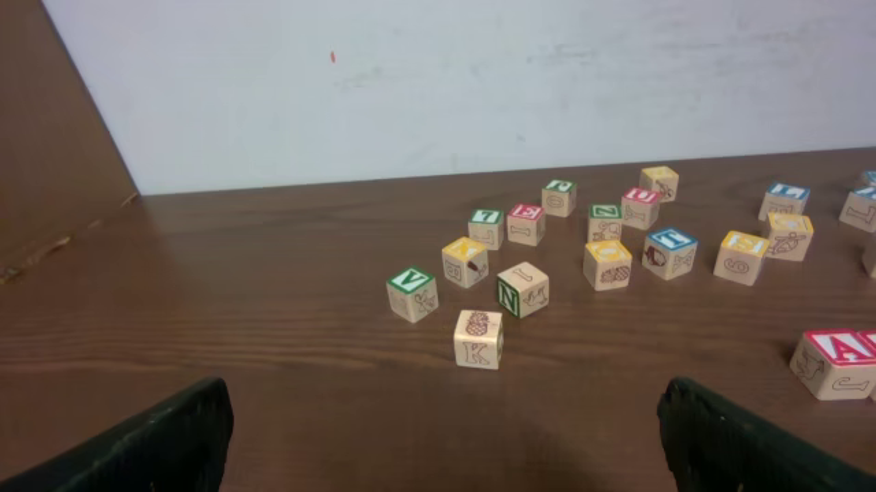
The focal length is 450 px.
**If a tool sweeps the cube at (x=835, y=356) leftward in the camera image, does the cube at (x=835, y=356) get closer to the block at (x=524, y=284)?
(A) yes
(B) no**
(A)

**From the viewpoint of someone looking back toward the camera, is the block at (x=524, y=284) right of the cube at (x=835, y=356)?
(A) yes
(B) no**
(A)

